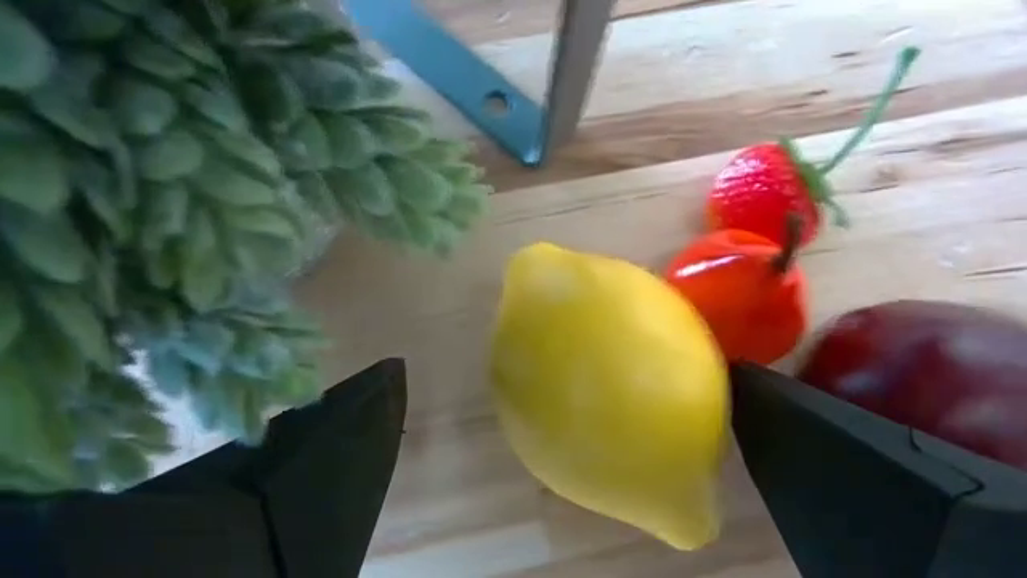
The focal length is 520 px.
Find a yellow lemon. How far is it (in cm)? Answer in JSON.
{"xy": [607, 363], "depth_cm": 9.4}
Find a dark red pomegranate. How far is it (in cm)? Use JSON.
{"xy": [921, 360], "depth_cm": 9.4}
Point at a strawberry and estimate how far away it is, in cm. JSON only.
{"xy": [772, 185], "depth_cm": 12.1}
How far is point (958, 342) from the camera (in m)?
0.095
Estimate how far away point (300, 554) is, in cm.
6.4
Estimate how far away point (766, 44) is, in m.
0.149
